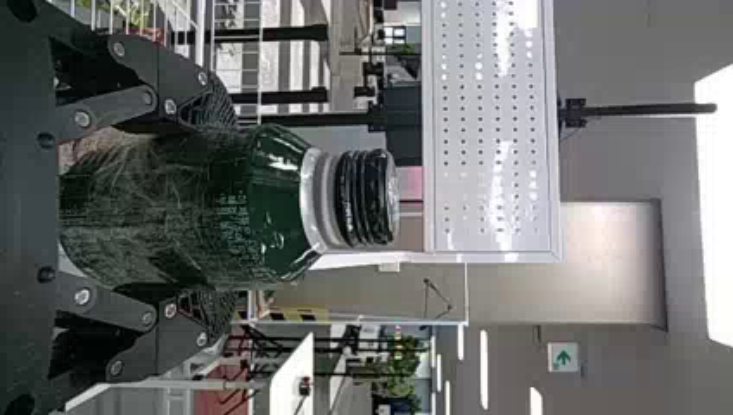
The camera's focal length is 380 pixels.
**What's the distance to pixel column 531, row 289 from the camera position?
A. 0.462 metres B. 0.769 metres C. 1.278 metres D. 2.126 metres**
D

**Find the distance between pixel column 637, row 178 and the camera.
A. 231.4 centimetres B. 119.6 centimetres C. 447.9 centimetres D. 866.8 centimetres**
A

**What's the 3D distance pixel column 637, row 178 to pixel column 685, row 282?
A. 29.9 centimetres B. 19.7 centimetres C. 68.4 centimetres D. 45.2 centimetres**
C

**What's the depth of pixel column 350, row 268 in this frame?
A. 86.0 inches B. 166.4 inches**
A

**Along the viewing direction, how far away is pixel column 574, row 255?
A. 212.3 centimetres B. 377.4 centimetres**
A

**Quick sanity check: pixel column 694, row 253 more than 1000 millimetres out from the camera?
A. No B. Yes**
B

